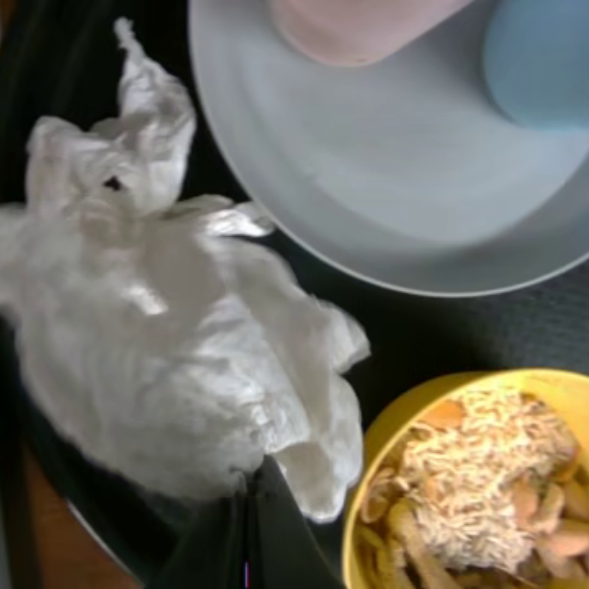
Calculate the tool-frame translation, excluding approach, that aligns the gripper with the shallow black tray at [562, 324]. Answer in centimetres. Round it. Right 13 centimetres, down 3 centimetres
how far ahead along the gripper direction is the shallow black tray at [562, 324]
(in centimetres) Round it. About 12 centimetres
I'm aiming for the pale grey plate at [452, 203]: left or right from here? Right
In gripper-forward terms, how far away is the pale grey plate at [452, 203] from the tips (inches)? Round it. About 5 inches
